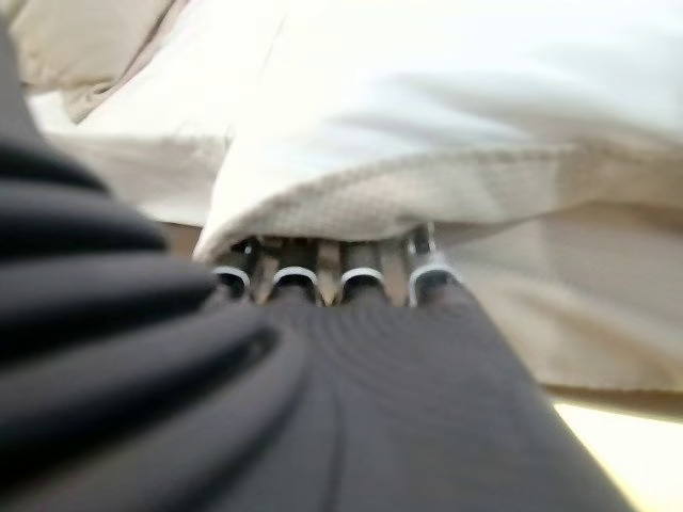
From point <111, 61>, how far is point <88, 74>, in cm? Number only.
3.2
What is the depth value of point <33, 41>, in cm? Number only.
40.2
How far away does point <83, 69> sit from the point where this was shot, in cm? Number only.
40.8
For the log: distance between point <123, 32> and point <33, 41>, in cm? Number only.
10.2
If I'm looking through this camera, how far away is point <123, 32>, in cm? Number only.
41.0
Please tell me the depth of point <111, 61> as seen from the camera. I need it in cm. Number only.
41.0
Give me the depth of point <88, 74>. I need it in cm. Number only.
40.9
